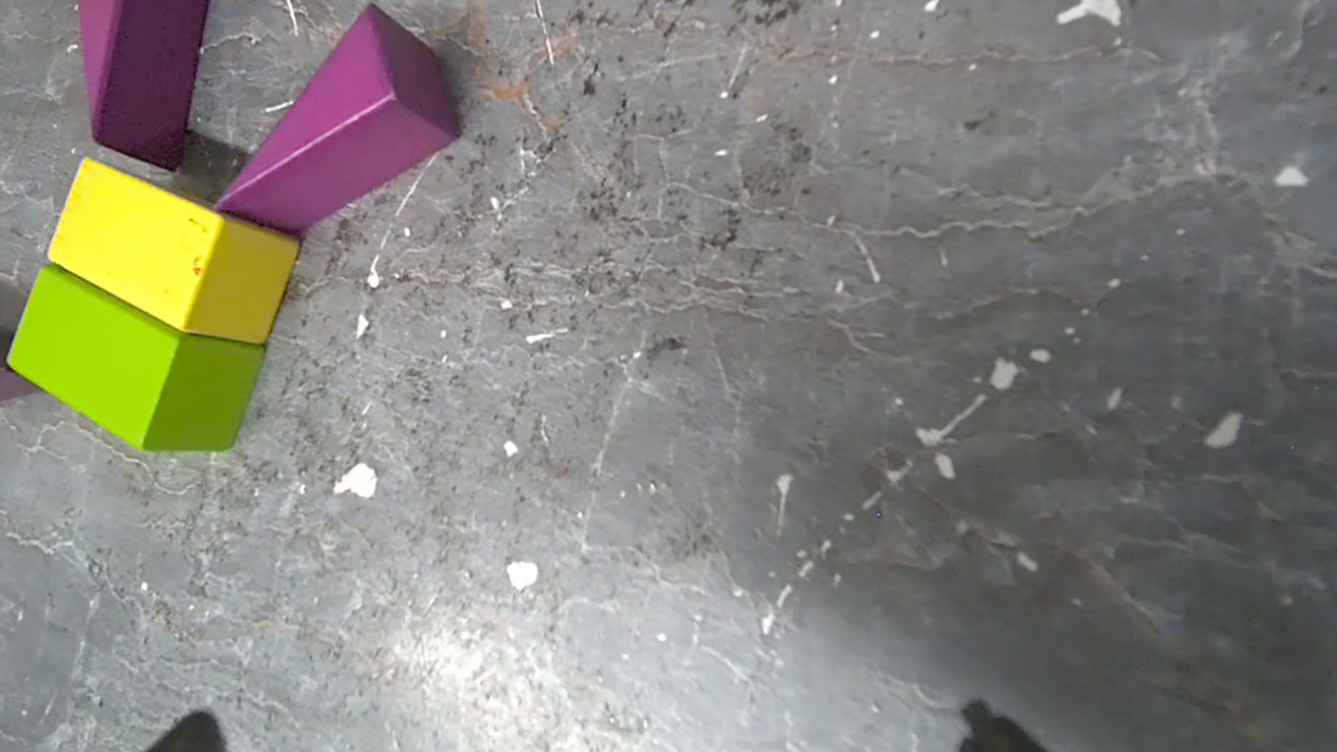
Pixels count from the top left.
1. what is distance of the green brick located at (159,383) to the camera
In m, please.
0.205 m
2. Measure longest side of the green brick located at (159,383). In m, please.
0.066 m
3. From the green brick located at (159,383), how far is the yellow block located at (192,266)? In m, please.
0.028 m
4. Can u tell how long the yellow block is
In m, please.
0.065 m
